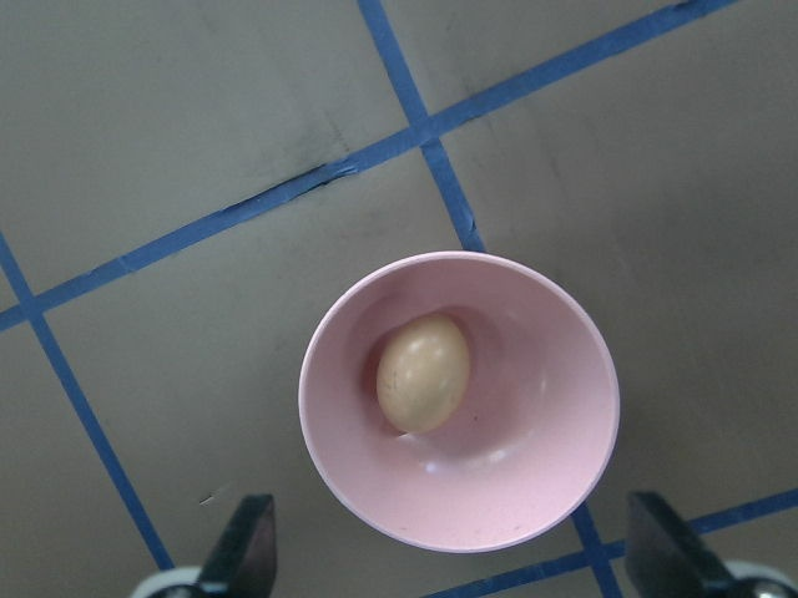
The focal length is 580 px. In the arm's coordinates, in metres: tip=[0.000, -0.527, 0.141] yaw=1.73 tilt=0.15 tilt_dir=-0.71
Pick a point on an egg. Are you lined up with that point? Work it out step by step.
Egg: at (425, 371)
Going straight down, the gripper lands at: (456, 378)
Gap right in the picture ≈ -0.014 m
Gap up in the picture ≈ 0.004 m
Picture right, in the arm's axes = (cos(yaw), sin(yaw)) = (cos(1.73), sin(1.73)) = (-0.159, 0.987)
Picture up, in the arm's axes = (-sin(yaw), cos(yaw)) = (-0.987, -0.159)
Move = gap right × picture right + gap up × picture up = -0.014 × (-0.159, 0.987) + 0.004 × (-0.987, -0.159) = (-0.002, -0.014) m
Target = tip + move = (0.000, -0.527) + (-0.002, -0.014) = (-0.002, -0.541) m
Distance to move = √((-0.002)² + (-0.014)²) = 0.014 m
Lined up (within 0.02 m)? 0.014 < 0.02, so yes
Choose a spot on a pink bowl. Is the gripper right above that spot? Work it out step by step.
Pink bowl: at (549, 472)
Going straight down, the gripper lands at: (456, 378)
Gap right in the picture ≈ 0.042 m
Gap up in the picture ≈ -0.042 m
Picture right, in the arm's axes = (cos(yaw), sin(yaw)) = (cos(1.73), sin(1.73)) = (-0.159, 0.987)
Picture up, in the arm's axes = (-sin(yaw), cos(yaw)) = (-0.987, -0.159)
Move = gap right × picture right + gap up × picture up = 0.042 × (-0.159, 0.987) + (-0.042) × (-0.987, -0.159) = (0.035, 0.048) m
Target = tip + move = (0.000, -0.527) + (0.035, 0.048) = (0.035, -0.479) m
Distance to move = √(0.035² + 0.048²) = 0.059 m
Lined up (within 0.02 m)? 0.059 ≥ 0.02, so no
